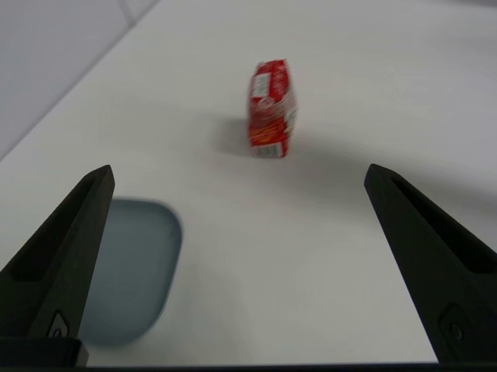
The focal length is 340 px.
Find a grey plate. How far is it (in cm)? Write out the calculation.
Pixel: (141, 241)
Edges: (115, 345), (151, 202)
Size in pixels = sqrt((151 - 115)**2 + (345 - 202)**2) = 147 px
Actual size ~ 13.8 cm
Distance from the camera = focal length * actual size / size in pixels = 340 * 13.8 / 147 = 31.9 cm
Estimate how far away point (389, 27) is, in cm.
42.2
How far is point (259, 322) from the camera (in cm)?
26.1
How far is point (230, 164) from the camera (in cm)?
35.6
